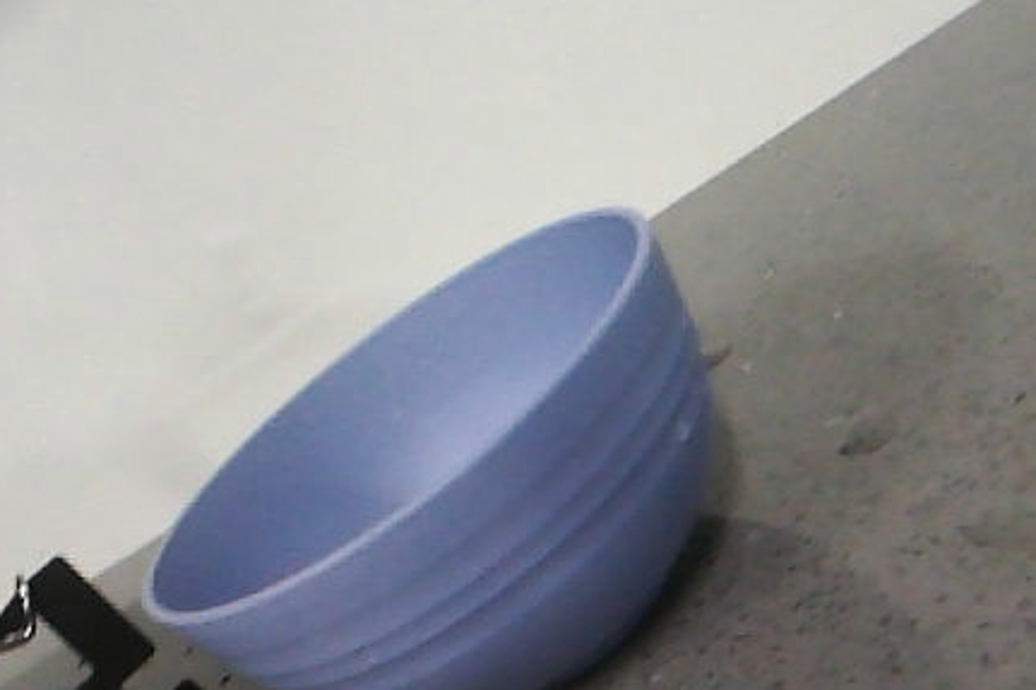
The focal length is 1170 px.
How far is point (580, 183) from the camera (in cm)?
56.2
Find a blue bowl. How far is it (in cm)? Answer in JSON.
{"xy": [388, 486], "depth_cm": 35.1}
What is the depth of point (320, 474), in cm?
34.4
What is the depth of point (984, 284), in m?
0.309
